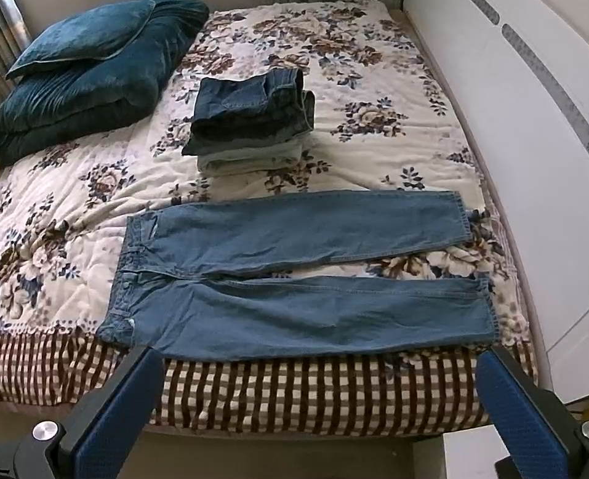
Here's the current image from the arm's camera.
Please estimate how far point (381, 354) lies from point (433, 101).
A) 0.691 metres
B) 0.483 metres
A) 0.691 metres

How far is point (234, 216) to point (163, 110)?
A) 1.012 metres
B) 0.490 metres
B) 0.490 metres

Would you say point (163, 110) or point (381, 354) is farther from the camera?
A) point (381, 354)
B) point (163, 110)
B) point (163, 110)

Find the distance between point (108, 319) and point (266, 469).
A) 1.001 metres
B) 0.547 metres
B) 0.547 metres

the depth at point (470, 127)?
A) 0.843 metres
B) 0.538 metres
A) 0.843 metres

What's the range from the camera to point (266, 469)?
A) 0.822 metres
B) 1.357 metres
A) 0.822 metres

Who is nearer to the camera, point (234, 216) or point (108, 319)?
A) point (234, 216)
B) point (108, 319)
B) point (108, 319)

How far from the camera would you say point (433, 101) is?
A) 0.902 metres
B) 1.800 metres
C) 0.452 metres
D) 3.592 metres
A) 0.902 metres

